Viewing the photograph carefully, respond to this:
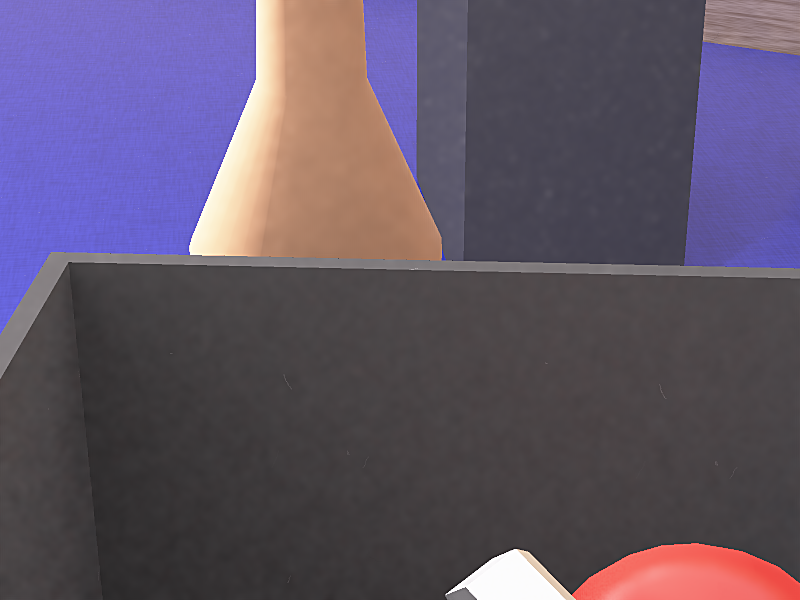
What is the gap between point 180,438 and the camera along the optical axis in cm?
41.1

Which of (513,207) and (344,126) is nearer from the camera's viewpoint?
(344,126)

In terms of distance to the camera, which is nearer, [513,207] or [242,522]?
[242,522]

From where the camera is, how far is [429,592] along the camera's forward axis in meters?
0.427

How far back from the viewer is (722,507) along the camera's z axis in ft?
1.346

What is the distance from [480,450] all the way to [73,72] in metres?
3.043

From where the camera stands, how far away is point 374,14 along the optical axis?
3710 millimetres

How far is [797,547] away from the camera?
1.359 feet

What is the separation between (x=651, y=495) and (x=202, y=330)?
0.398 feet

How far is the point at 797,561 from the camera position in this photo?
41.6cm

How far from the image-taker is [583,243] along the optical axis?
7.544ft

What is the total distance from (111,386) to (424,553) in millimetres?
92

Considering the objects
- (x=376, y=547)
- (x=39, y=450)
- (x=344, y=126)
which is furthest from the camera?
(x=344, y=126)

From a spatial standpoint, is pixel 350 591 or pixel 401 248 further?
pixel 401 248

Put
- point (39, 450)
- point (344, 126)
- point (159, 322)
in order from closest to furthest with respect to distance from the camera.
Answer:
point (39, 450)
point (159, 322)
point (344, 126)

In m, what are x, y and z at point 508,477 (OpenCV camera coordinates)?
(0.028, 0.045, 0.410)

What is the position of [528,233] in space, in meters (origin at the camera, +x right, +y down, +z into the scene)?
(0.182, -0.094, 2.282)

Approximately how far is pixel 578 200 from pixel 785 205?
1.846 feet

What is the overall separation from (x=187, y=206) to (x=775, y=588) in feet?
7.899

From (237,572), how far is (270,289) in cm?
8.5

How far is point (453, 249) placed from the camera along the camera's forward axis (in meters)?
2.383

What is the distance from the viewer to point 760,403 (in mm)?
397

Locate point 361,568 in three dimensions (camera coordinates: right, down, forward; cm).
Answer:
(-1.0, 7.1, 42.5)
